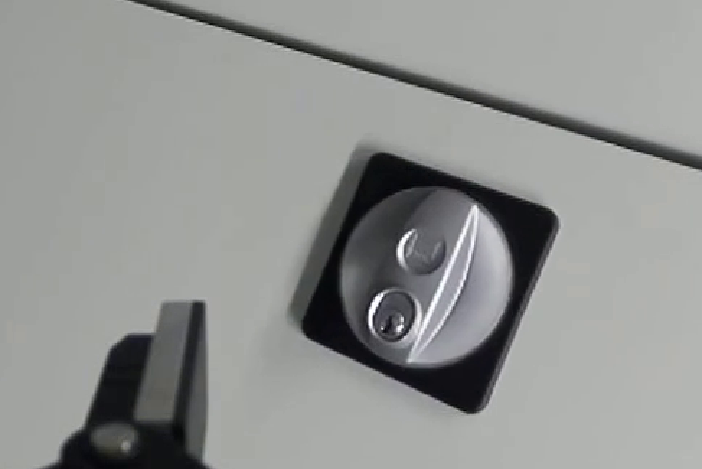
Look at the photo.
Question: Edge to edge, how wide is the black square recess plate @ [459, 380] (inches)?
Answer: The true width of the black square recess plate @ [459, 380] is 3.3 inches.

Question: What's the camera's distance to the black square recess plate @ [459, 380] (inches)?
Answer: The scene depth at the black square recess plate @ [459, 380] is 15.3 inches.

